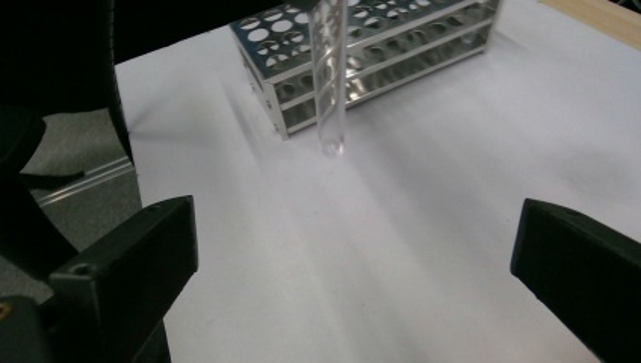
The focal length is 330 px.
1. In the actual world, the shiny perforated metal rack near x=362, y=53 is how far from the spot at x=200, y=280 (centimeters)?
23.6 cm.
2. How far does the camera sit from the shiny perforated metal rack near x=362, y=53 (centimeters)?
29.9 cm.
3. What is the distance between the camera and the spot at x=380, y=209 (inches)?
10.4 in.
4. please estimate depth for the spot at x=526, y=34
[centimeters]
36.6 cm.
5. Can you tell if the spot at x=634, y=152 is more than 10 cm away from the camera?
Yes.
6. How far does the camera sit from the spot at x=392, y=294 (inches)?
8.8 in.
